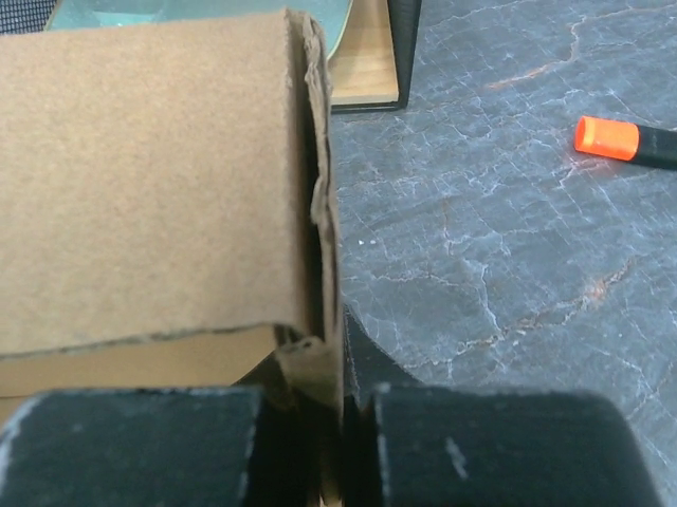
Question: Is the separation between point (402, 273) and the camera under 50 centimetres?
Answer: Yes

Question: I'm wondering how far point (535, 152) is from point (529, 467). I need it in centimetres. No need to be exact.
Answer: 29 centimetres

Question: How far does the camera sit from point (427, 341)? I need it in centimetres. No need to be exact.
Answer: 22 centimetres

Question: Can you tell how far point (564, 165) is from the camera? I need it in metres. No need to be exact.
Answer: 0.27 metres

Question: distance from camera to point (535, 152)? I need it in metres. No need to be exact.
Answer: 0.28 metres

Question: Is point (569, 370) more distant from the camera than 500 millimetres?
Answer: No

